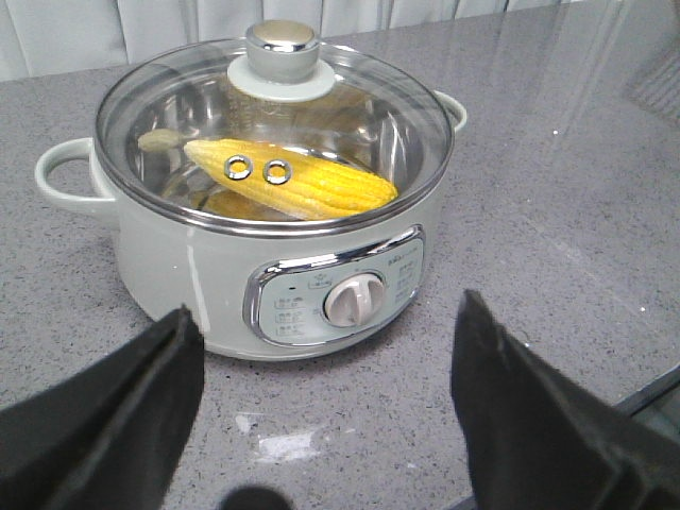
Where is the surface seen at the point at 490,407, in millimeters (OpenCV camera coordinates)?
(27, 32, 96)

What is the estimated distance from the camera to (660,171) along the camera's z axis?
1.932 ft

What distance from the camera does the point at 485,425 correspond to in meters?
0.098

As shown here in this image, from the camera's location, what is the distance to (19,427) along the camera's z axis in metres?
0.068

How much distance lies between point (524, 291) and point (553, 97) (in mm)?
380

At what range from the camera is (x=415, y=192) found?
0.311 m

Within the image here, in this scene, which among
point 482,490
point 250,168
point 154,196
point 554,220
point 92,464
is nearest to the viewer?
point 92,464

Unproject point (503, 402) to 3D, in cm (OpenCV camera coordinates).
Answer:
(2.9, 3.0, 9.3)

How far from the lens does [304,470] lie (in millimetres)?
315

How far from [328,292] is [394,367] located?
10.4 centimetres

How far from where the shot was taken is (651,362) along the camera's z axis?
1.290ft

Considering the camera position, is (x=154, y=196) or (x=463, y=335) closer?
(x=463, y=335)

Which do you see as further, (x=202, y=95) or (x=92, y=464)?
(x=202, y=95)

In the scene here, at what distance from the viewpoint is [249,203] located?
40.0 centimetres

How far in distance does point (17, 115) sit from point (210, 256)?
43.9 centimetres

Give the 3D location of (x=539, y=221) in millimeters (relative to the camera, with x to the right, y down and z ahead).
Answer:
(192, -10, 507)

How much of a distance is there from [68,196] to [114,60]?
0.448m

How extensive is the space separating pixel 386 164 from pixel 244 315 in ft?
0.549

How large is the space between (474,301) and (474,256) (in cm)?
36.4

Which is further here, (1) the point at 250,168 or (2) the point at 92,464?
(1) the point at 250,168

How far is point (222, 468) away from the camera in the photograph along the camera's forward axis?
0.313m

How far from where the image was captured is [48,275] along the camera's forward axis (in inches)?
16.36

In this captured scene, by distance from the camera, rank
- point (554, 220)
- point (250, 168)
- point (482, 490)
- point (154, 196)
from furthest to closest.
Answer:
point (554, 220) > point (250, 168) > point (154, 196) > point (482, 490)
